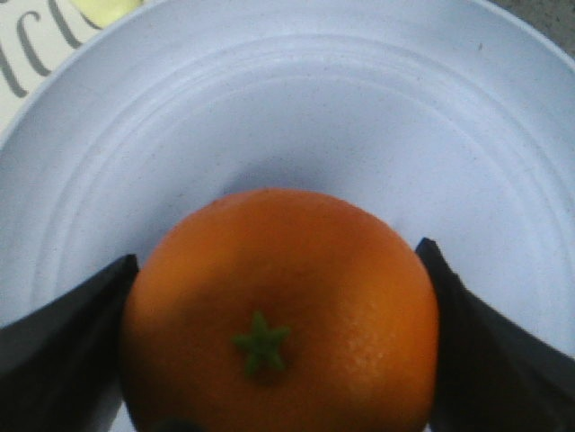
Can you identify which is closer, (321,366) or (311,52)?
(321,366)

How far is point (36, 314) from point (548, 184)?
161mm

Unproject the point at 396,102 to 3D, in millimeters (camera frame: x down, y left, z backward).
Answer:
(-38, -44, -177)

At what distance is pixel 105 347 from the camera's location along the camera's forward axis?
90mm

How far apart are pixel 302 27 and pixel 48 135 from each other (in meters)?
0.098

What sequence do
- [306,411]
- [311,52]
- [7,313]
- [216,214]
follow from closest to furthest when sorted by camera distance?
[306,411]
[216,214]
[7,313]
[311,52]

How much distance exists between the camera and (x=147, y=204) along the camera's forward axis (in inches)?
6.59

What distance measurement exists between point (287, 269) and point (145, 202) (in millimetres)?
102

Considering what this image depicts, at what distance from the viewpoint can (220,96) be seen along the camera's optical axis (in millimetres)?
176

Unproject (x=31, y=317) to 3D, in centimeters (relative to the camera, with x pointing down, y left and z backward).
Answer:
(2.1, 4.5, -7.8)

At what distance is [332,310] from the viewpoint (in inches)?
3.14

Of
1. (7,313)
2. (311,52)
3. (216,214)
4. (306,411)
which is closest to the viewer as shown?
(306,411)

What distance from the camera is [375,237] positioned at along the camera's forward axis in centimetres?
9.2

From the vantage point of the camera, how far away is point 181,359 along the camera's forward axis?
79 mm

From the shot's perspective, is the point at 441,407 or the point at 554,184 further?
the point at 554,184

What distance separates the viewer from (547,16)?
190mm

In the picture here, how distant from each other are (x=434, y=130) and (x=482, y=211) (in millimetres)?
36

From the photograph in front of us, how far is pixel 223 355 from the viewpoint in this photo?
0.077 meters

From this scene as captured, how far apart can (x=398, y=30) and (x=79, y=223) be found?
13.9 cm

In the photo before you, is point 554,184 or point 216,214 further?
point 554,184

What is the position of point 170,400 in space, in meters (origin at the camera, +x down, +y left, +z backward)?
(0.036, 0.021, -0.078)

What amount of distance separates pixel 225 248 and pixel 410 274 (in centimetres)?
3.8

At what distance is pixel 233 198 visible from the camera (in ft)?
0.327
